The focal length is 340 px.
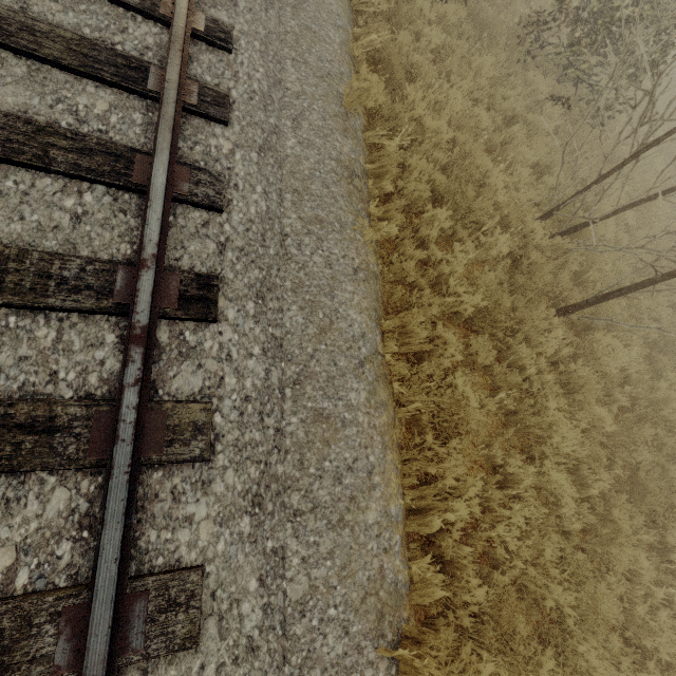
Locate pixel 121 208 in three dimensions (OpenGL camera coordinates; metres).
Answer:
(-1.62, 0.97, -2.54)

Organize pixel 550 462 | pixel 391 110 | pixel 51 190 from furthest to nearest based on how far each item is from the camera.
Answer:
pixel 391 110
pixel 550 462
pixel 51 190

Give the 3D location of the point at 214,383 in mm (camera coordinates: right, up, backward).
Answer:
(-887, -331, -2438)

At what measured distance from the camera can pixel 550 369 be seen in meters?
4.85

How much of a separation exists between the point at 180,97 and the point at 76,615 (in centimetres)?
375

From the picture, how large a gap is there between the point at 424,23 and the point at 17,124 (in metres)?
7.88

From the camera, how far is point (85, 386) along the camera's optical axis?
6.89 feet

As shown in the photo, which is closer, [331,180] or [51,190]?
[51,190]

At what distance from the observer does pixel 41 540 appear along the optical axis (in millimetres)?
1812

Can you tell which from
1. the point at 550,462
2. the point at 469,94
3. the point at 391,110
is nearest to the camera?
the point at 550,462

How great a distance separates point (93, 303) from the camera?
2.21 meters

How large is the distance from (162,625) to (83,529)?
0.69 metres

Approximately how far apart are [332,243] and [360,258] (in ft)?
1.21

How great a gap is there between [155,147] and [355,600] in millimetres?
3741

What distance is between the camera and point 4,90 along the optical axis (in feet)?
7.98

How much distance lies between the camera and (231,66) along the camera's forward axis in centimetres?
346

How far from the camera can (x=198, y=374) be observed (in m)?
2.40

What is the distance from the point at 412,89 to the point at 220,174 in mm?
3724

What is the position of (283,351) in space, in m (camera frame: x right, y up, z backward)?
(-0.47, -0.11, -2.90)

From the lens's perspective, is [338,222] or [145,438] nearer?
[145,438]

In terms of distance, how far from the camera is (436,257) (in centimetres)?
470

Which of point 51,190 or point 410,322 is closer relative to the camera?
point 51,190

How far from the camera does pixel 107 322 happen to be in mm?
2262
